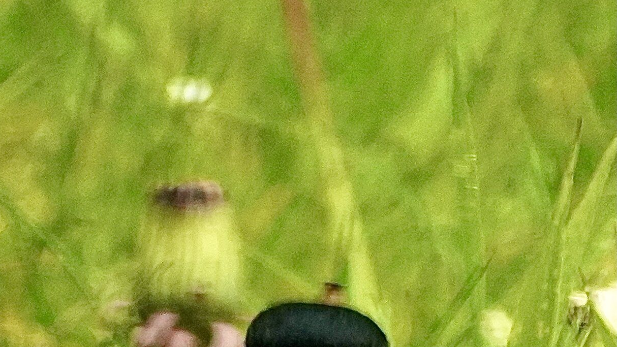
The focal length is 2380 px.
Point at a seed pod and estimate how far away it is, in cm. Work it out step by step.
Pixel: (189, 256)
Edge pixels: (185, 183), (191, 331)
Size in pixels = √((191 - 185)² + (331 - 183)²) = 148 px
Real size ≈ 2.8 cm
Depth = focal length · real size / size in pixels = 2380 · 2.8 / 148 = 45.0 cm
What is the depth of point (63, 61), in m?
0.57
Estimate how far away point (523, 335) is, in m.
0.42
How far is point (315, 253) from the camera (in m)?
0.53
